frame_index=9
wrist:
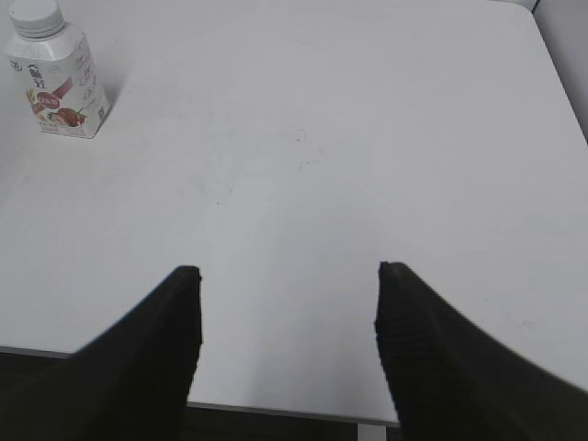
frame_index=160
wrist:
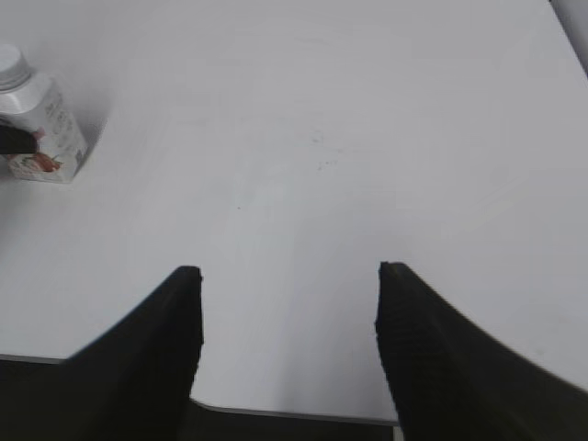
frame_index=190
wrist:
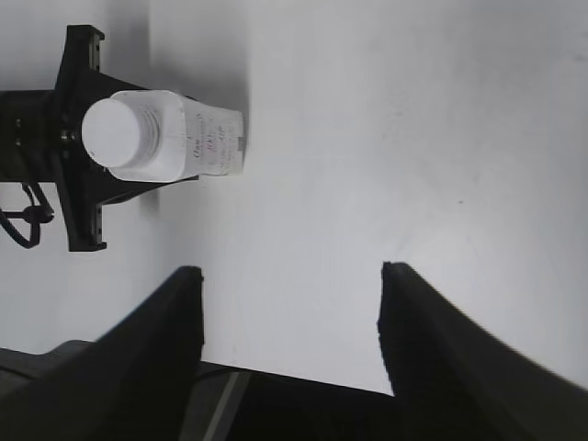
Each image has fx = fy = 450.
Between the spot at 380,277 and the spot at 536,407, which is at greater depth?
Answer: The spot at 380,277
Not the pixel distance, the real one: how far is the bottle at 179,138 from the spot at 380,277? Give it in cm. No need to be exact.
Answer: 18 cm
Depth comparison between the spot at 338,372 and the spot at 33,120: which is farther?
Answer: The spot at 338,372
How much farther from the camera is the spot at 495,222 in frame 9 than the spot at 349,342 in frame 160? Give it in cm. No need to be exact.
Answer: 8 cm
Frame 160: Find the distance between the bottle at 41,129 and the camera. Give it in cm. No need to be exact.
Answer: 39 cm
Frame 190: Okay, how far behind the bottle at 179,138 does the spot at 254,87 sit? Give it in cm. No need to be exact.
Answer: 7 cm
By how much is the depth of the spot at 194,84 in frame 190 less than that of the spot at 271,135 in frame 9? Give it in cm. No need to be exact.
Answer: 11 cm
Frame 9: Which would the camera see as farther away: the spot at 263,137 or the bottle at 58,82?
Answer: The spot at 263,137
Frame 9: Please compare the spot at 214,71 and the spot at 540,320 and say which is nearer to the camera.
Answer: The spot at 540,320
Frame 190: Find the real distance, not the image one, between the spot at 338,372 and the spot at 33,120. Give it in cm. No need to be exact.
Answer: 29 cm
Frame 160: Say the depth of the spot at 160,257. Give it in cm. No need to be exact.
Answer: 40 cm
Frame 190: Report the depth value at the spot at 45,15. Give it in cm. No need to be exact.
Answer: 43 cm
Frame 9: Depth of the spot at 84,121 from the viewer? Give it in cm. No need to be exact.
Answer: 45 cm
